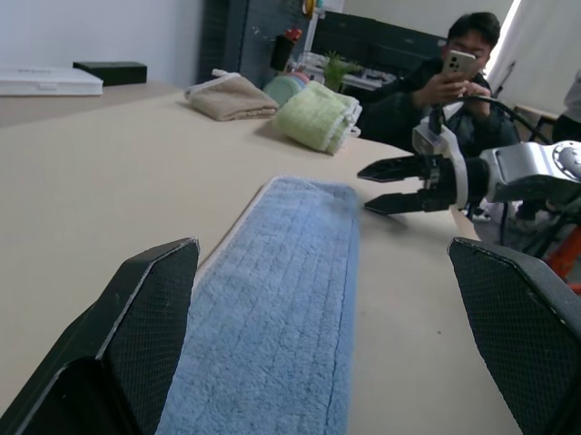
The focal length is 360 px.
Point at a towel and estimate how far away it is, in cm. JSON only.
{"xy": [229, 97], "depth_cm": 72.5}
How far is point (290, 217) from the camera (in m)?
0.366
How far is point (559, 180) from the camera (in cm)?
35.8
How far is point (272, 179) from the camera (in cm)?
45.3
